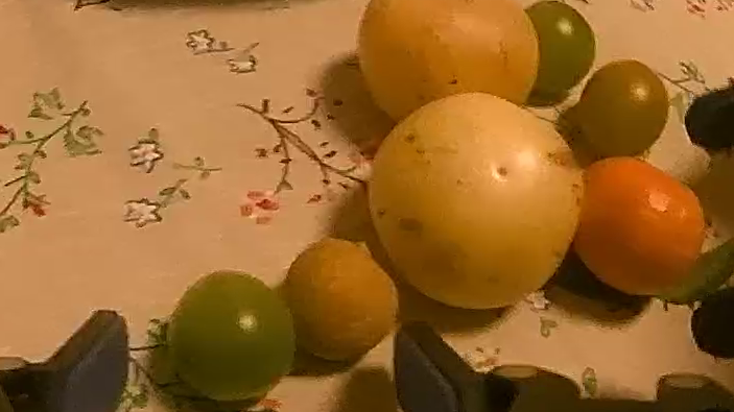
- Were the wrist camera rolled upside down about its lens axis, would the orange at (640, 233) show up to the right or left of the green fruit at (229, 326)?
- left
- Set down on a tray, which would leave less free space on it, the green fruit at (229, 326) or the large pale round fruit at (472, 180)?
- the large pale round fruit
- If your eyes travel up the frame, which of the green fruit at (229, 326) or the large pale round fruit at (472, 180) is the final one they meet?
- the large pale round fruit
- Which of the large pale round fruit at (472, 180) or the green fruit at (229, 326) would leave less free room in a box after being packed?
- the large pale round fruit
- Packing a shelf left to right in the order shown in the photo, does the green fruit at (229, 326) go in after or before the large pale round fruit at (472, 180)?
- before
